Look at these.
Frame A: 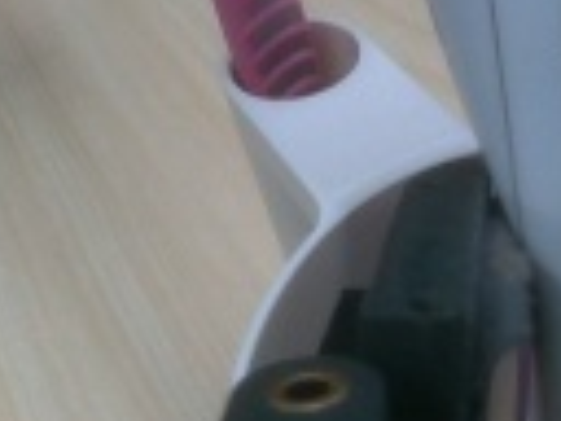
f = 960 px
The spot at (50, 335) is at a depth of 253 mm.
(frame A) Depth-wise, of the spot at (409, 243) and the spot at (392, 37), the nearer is the spot at (409, 243).
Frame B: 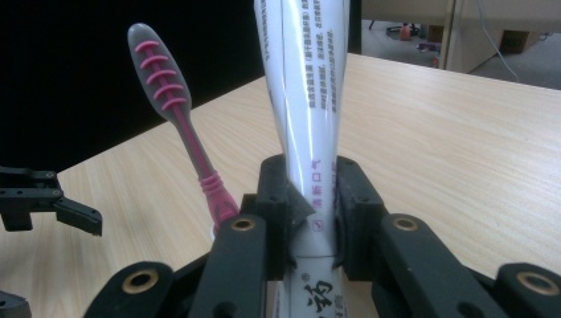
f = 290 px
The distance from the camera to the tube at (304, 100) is 90 mm.
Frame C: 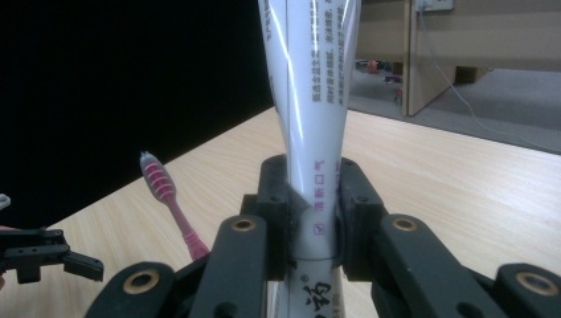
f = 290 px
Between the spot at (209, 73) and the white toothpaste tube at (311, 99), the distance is 634 mm.
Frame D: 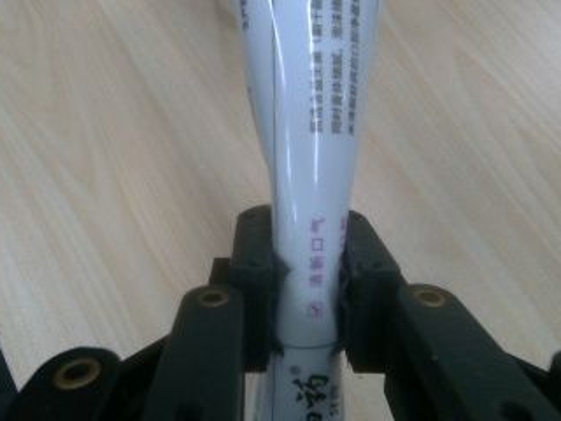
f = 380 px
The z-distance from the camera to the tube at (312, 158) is 81 mm.
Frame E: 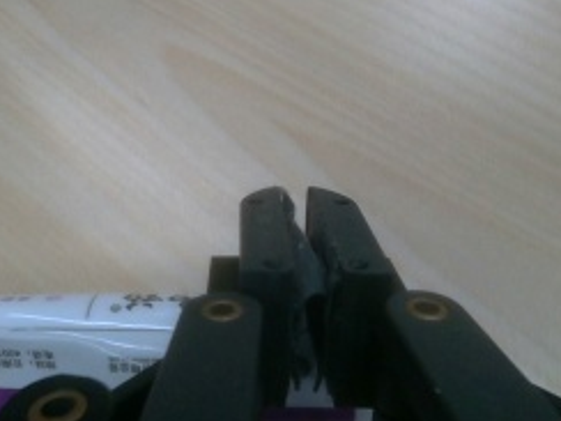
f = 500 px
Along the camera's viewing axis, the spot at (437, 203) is 149 mm out.
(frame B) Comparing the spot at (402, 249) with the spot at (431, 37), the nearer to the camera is the spot at (402, 249).
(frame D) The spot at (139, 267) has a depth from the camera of 164 mm.
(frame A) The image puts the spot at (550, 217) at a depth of 84 mm.
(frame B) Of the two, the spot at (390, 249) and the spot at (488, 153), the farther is the spot at (488, 153).
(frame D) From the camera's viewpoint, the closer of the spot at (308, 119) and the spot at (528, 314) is the spot at (308, 119).
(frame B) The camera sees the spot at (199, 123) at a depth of 443 mm.
